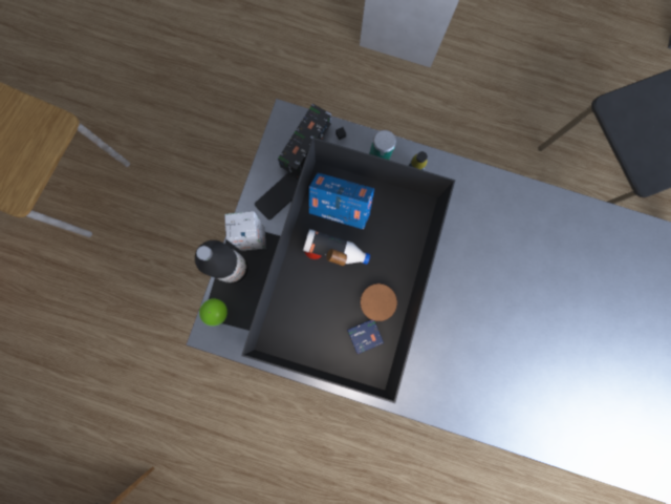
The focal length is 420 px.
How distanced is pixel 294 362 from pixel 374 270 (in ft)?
1.16

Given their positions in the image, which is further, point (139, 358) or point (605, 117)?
point (139, 358)

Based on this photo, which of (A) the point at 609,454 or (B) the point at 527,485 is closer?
(A) the point at 609,454

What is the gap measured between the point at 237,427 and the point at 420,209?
1.30m

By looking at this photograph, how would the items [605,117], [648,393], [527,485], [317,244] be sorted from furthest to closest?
[527,485]
[605,117]
[648,393]
[317,244]

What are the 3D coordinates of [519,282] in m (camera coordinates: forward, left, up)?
(1.272, -0.551, -0.093)

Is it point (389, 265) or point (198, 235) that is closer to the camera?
point (389, 265)

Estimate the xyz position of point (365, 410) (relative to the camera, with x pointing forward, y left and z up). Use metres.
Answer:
(1.920, -0.135, -0.714)

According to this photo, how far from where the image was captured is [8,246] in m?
1.99

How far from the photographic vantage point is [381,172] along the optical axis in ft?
4.06

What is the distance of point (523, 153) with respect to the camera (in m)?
2.12

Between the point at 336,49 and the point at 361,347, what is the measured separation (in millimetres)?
1633

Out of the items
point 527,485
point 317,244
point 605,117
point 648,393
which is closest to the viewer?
point 317,244

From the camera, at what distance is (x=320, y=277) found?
1.26 m

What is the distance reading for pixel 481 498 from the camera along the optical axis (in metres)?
1.88

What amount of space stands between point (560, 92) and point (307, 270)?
1.77m

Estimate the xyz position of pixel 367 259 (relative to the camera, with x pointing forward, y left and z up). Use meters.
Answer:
(1.178, -0.089, -0.022)

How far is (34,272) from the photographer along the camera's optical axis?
1.98m

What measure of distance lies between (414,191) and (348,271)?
32.0cm

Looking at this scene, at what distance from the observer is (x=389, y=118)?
2.13 m

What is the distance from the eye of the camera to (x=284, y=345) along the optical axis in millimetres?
1225

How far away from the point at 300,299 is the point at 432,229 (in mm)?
435

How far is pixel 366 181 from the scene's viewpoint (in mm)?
1305
